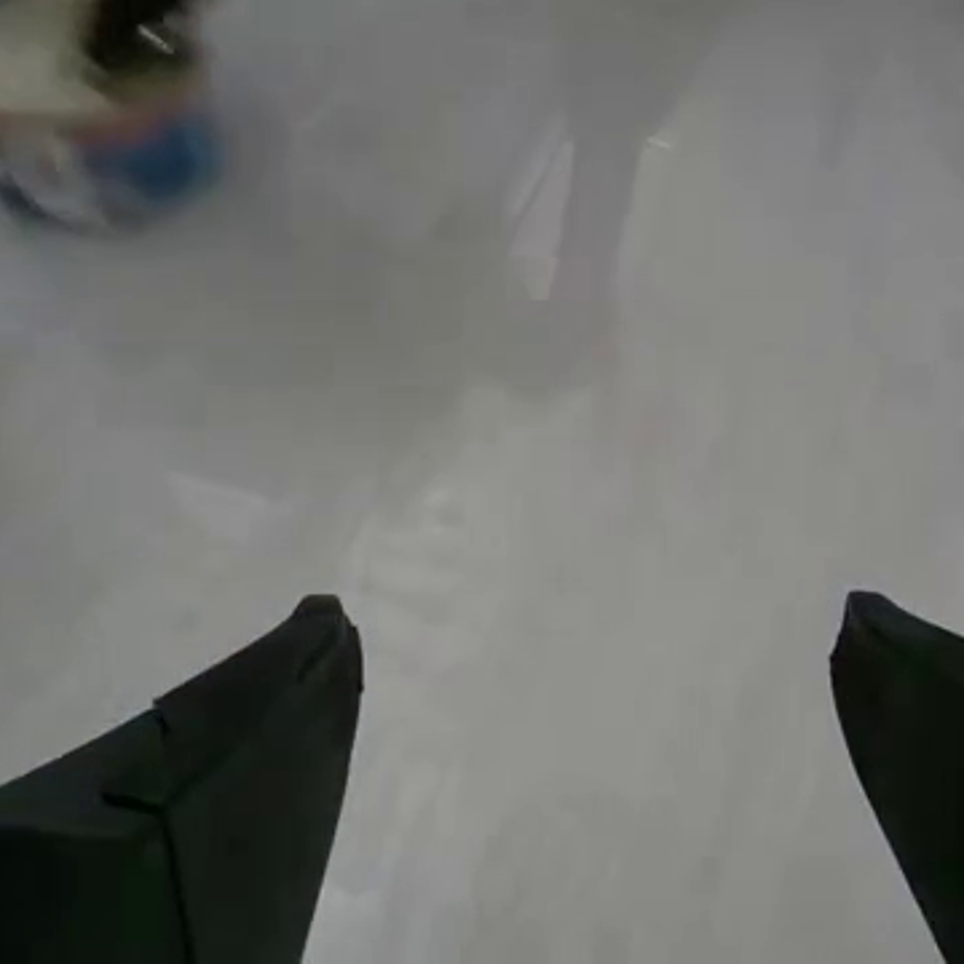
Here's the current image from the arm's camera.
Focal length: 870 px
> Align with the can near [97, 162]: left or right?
Left for the can near [97, 162].
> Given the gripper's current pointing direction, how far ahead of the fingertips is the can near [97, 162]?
The can near [97, 162] is 20.6 centimetres ahead.
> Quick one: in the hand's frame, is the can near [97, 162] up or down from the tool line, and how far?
Go 6.0 centimetres up.
